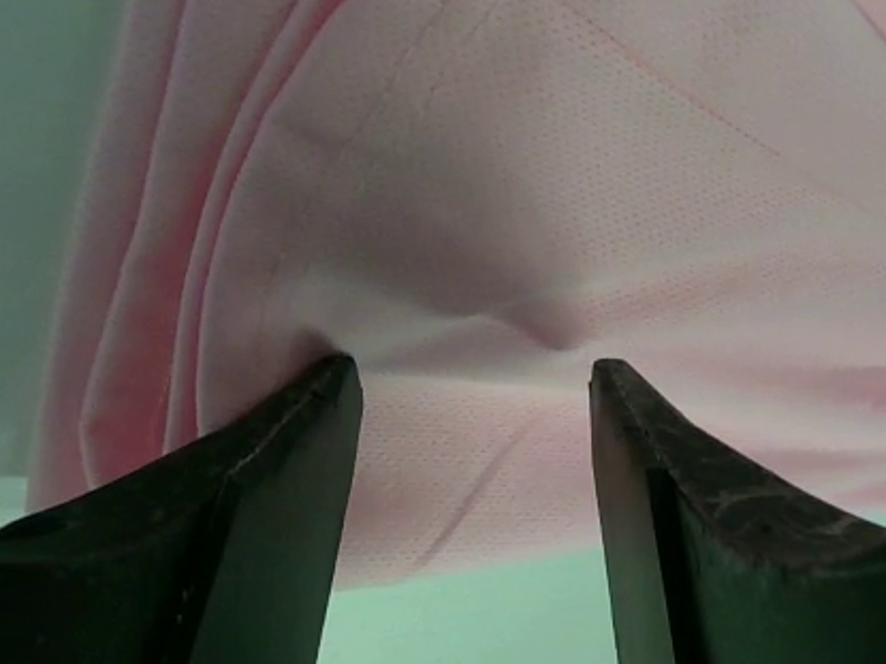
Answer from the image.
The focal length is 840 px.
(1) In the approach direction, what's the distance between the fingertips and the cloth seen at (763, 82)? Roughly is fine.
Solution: ~0.04 m.
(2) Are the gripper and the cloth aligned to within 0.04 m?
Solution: No.
